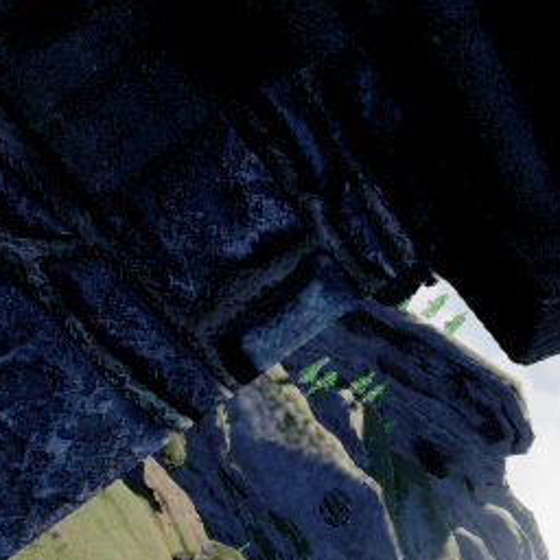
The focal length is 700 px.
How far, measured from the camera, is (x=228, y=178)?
6.65ft

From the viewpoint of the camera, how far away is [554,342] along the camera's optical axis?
2282 mm

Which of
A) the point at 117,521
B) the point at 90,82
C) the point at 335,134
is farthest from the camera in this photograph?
the point at 117,521

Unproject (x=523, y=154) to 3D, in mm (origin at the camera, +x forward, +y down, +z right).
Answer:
(1711, -312, 619)

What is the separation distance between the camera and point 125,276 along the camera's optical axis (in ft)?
6.73

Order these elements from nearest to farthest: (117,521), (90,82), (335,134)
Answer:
(90,82)
(335,134)
(117,521)

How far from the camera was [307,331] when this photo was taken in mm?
2321

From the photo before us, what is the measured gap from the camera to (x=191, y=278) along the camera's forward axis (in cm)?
209

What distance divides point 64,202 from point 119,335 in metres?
0.40

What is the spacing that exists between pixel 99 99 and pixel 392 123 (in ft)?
2.65

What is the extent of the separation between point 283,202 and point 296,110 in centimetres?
26

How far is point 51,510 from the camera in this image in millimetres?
2319

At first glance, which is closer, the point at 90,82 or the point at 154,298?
the point at 90,82

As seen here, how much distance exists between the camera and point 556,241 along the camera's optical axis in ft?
5.87

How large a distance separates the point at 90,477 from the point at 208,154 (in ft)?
3.60

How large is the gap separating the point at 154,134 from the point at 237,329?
65 cm

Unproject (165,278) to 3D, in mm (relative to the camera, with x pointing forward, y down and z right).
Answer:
(2075, 7, -309)

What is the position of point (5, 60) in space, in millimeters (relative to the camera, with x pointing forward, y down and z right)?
(1847, -513, -633)

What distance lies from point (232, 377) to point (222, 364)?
80mm

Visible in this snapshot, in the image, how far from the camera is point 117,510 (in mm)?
52676

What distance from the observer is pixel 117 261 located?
6.68ft

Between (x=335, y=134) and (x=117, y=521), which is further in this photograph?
(x=117, y=521)
